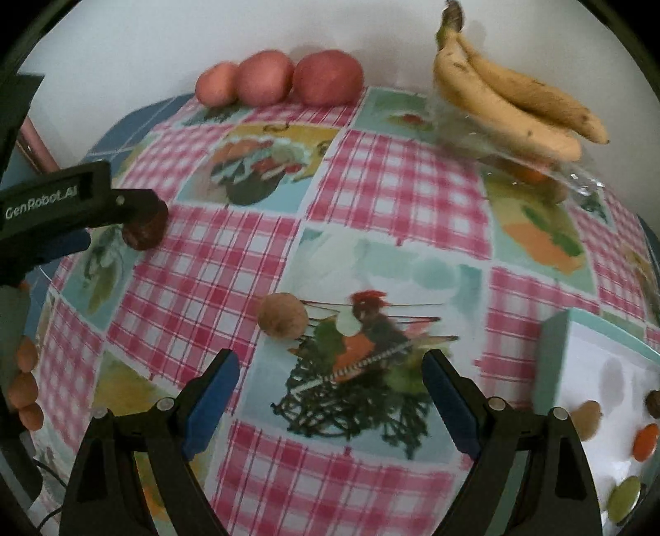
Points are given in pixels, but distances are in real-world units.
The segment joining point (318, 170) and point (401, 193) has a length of 6.4 centimeters.
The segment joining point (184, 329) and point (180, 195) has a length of 11.9 centimeters.
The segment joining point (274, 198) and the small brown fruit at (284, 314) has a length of 9.1 centimeters.
